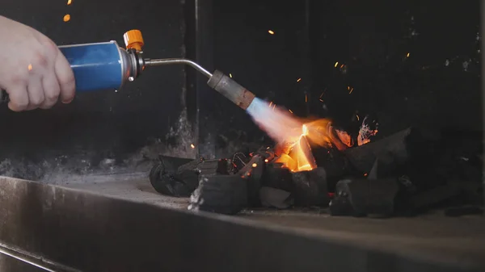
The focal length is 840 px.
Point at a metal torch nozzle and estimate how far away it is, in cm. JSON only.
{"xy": [230, 89], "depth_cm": 129.7}
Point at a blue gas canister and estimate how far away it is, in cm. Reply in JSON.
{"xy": [105, 62], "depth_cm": 121.5}
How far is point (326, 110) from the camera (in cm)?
162.1
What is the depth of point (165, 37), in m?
1.586
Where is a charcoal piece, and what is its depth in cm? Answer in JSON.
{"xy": [445, 194], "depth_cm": 111.7}
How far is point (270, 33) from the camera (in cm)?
163.9
